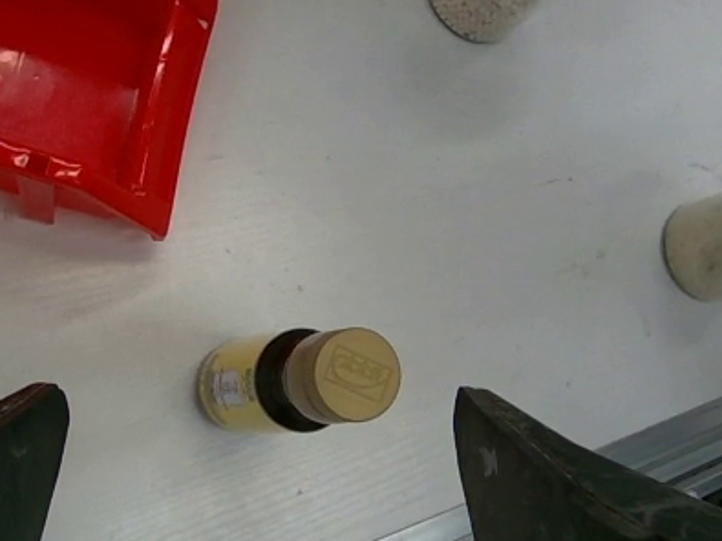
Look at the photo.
the slim yellow-labelled bottle at (298, 379) fingertip range: 70 mm
the tan cap at (351, 368) fingertip range: 65 mm
